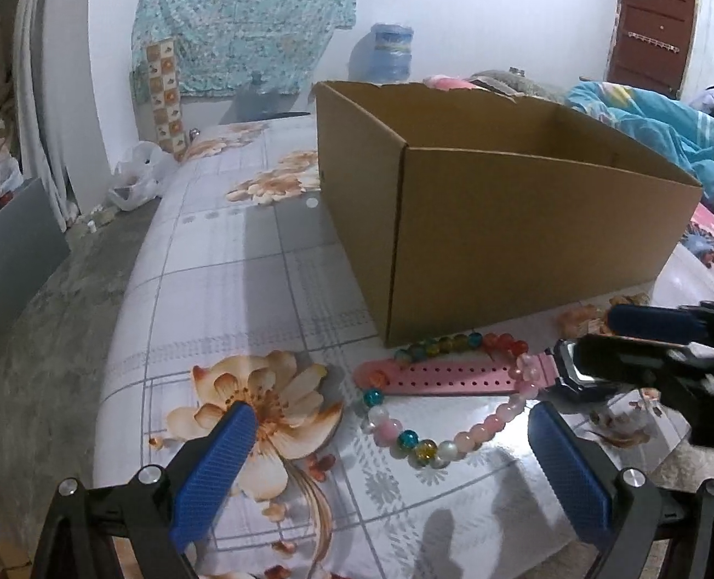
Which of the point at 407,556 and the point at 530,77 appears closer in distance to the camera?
the point at 407,556

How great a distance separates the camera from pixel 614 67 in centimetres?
178.6

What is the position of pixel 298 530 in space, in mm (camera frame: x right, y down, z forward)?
(-27, 99, 112)

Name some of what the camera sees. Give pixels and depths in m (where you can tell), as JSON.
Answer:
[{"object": "floral tabletop", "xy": [234, 285], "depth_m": 0.225}, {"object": "beaded bracelet", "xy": [443, 427]}, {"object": "open cardboard box", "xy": [525, 219], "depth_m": 0.143}]

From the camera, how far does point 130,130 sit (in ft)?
4.720

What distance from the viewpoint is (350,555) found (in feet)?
0.344

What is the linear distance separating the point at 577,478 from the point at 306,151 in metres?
0.460

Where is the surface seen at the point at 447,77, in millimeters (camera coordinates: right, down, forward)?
(251, -639, 837)

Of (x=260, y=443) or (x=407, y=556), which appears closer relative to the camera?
(x=407, y=556)

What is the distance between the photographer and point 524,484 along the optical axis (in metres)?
0.124

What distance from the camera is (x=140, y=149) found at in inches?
55.02

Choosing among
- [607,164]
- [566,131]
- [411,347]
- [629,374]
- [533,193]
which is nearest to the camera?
[629,374]

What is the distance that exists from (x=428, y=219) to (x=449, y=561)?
14.4 centimetres

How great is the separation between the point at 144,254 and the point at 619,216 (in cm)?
36.7

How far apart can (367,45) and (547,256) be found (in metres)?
2.109

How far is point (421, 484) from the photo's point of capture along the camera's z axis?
129mm

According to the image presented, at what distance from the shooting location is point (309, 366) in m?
0.178

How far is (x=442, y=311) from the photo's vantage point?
0.177m
